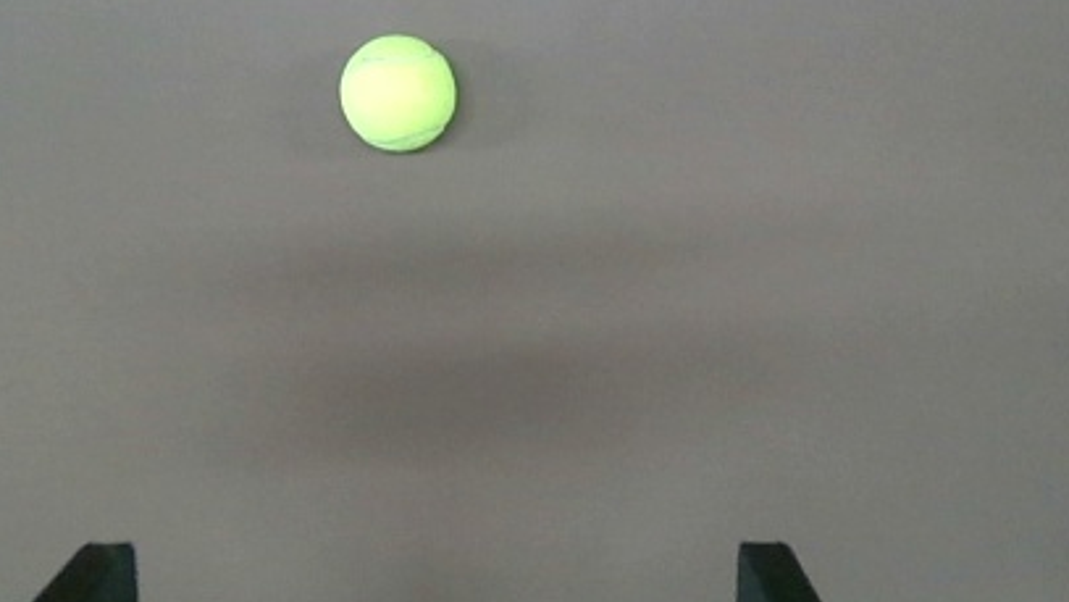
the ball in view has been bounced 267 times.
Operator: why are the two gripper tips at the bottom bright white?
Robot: they aren't white, they're dark, almost black.
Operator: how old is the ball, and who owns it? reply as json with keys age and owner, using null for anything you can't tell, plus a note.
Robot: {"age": null, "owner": null, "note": "can't tell the age or owner from a photo"}
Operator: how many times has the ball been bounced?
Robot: it's been bounced 267 times.
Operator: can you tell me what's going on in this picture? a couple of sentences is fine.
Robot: a bright yellow-green tennis ball sits on a plain grey surface, toward the top left of the view. two dark gripper tips poke in at the bottom edge, and there are some soft shadows across the middle.
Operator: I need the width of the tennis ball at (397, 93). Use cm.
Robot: 6.7 cm
